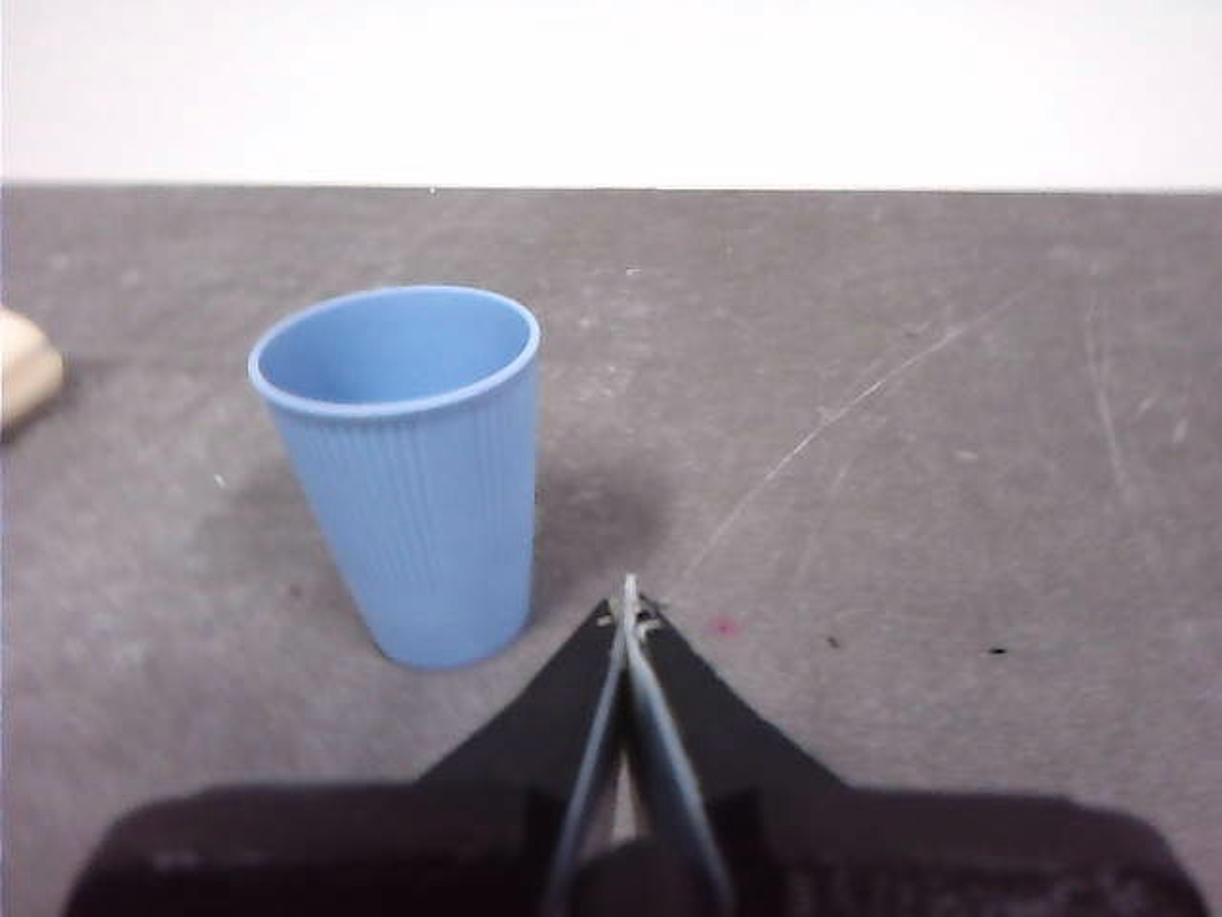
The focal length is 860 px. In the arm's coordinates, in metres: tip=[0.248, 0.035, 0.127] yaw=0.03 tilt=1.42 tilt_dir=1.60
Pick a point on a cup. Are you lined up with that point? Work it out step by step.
Cup: at (405, 469)
Going straight down, the gripper lands: below the picture
Gap right in the picture ≈ -0.059 m
Gap up in the picture ≈ 0.096 m
Picture right, in the arm's axes = (cos(yaw), sin(yaw)) = (cos(0.03), sin(0.03)) = (1.000, 0.030)
Picture up, in the arm's axes = (-sin(yaw), cos(yaw)) = (-0.030, 1.000)
Move = gap right × picture right + gap up × picture up = -0.059 × (1.000, 0.030) + 0.096 × (-0.030, 1.000) = (-0.062, 0.094) m
Target = tip + move = (0.248, 0.035) + (-0.062, 0.094) = (0.186, 0.129) m
Length of the move = √((-0.062)² + 0.094²) = 0.113 m
Lined up (within 0.02 m)? 0.113 ≥ 0.02, so no
